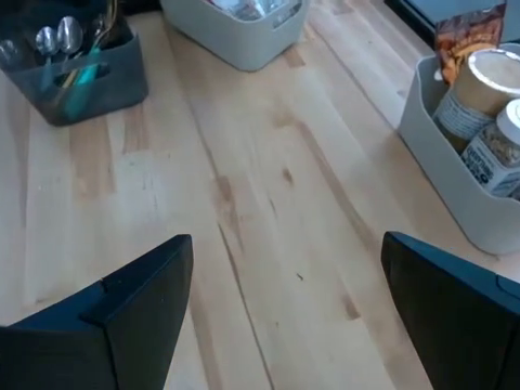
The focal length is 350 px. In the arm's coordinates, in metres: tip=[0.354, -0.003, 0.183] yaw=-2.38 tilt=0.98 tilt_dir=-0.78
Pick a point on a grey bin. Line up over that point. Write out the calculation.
Grey bin: at (481, 206)
Going straight down, the gripper lands at: (288, 366)
Error right in the image ~ 0.172 m
Error up in the image ~ 0.118 m
Image right, in the arm's axes = (cos(yaw), sin(yaw)) = (cos(-2.38), sin(-2.38)) = (-0.724, -0.690)
Image up, in the arm's axes = (-sin(yaw), cos(yaw)) = (0.690, -0.724)
Move = error right * image right + error up * image up = 0.172 * (-0.724, -0.690) + 0.118 * (0.690, -0.724) = (-0.043, -0.204) m
Target = tip + move = (0.354, -0.003) + (-0.043, -0.204) = (0.311, -0.207) m
Distance to move = sqrt((-0.043)**2 + (-0.204)**2) = 0.208 m
Lined up to begin with (within 0.02 m)? 0.208 >= 0.02, so no
